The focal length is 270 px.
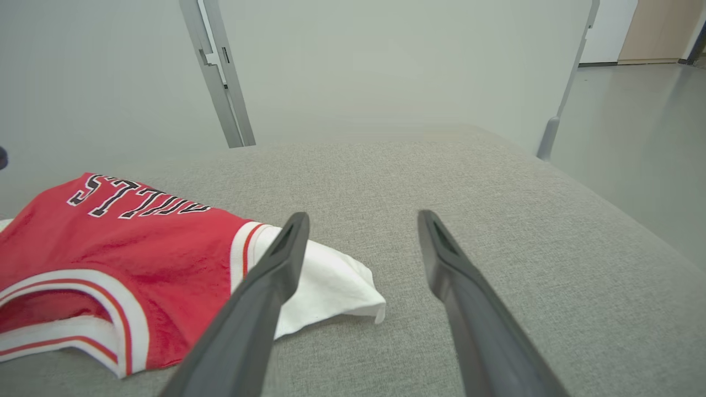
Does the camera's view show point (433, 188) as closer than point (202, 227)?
No

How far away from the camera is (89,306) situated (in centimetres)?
19.5

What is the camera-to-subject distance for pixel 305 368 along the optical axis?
0.178 m

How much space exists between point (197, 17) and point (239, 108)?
0.713 feet

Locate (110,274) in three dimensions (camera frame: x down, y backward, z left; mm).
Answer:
(59, -203, 186)

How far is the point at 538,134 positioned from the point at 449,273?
1.053m

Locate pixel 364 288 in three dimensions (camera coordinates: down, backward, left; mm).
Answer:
(63, -189, -9)

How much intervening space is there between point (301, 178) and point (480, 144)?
28.9 cm

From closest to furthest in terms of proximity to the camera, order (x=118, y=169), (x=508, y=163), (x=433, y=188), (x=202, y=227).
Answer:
(x=202, y=227) → (x=433, y=188) → (x=508, y=163) → (x=118, y=169)

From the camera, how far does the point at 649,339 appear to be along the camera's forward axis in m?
0.184

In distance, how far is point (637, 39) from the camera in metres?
2.837

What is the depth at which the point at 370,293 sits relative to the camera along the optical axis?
18.7 centimetres

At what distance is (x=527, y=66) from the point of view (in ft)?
2.533

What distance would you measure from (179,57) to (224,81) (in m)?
0.107

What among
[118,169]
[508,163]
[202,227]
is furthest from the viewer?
[118,169]

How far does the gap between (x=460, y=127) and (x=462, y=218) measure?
282mm

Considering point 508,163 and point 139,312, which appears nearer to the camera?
point 139,312

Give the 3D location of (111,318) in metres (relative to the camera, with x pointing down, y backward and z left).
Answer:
(0.085, -0.185, 0.170)

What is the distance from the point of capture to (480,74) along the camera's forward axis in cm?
76.7

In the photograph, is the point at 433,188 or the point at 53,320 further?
the point at 433,188

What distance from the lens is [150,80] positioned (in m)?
0.650

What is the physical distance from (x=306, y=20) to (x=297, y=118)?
9.47 inches

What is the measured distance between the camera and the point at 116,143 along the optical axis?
716 millimetres
